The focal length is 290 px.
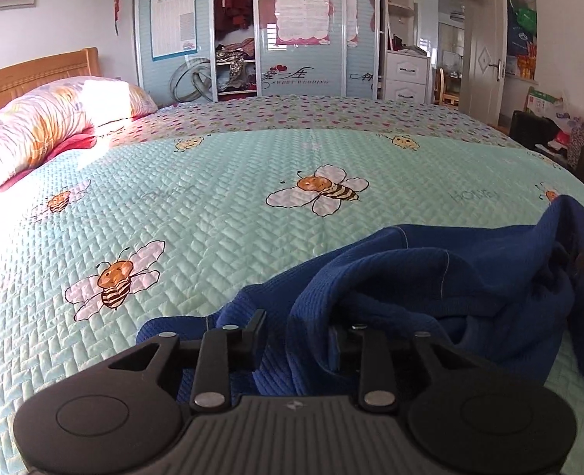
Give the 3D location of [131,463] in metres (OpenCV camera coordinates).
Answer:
(-0.030, 0.041, 0.034)

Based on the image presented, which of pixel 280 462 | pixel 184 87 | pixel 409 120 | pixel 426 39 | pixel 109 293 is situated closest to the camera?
pixel 280 462

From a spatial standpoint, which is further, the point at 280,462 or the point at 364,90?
the point at 364,90

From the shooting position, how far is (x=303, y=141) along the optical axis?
672mm

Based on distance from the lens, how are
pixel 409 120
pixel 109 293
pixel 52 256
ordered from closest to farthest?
pixel 109 293, pixel 52 256, pixel 409 120

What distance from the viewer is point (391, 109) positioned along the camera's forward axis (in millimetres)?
1109

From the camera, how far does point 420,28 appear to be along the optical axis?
10.251 feet

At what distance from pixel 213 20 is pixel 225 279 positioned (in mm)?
2297

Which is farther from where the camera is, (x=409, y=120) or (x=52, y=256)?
(x=409, y=120)

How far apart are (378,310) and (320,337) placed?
31 millimetres

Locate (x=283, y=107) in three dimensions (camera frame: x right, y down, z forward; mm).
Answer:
(-36, -537, 1105)

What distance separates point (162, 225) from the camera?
0.38 metres

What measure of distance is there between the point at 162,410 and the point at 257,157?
22.37 inches

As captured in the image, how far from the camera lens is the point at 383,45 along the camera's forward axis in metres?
1.81

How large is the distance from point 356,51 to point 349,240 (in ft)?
7.01

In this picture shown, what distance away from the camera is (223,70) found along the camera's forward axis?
6.566 ft

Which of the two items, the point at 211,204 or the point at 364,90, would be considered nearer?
the point at 211,204

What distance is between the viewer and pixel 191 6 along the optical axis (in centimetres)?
161.3

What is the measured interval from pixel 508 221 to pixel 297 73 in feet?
6.74

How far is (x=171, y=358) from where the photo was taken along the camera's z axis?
0.08m

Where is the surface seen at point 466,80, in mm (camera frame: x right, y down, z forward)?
(1831, -1675, 2293)

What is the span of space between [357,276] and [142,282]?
0.25 meters

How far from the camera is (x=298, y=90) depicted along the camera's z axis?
205.0 cm
